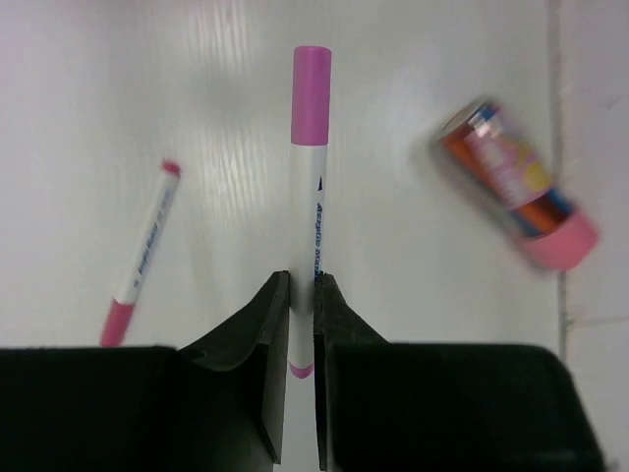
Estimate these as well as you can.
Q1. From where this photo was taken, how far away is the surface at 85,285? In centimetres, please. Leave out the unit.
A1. 24.3

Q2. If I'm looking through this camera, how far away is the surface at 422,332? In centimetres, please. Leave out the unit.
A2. 27.6

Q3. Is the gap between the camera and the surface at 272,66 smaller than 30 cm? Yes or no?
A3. yes

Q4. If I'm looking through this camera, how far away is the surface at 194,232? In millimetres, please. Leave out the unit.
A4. 250

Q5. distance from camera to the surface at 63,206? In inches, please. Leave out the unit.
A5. 9.4

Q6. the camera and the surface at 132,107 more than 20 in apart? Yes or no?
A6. no

